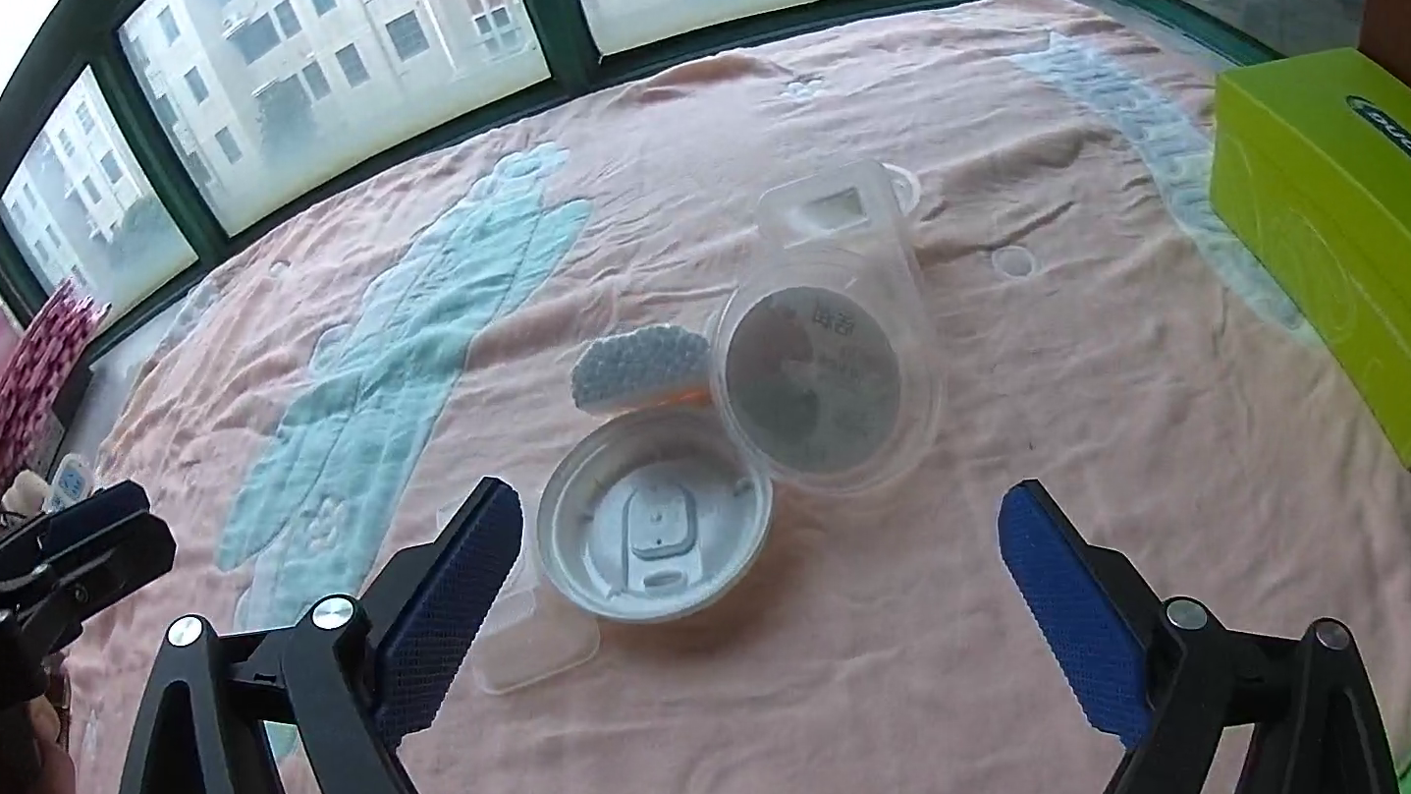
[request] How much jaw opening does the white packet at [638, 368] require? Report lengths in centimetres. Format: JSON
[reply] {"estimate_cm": 3}
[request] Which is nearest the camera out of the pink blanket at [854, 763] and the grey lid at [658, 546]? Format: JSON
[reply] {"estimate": "pink blanket"}
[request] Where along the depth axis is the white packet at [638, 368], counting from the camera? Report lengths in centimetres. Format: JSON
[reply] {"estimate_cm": 22}
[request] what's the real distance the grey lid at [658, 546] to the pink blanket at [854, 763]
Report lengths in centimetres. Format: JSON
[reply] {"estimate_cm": 11}
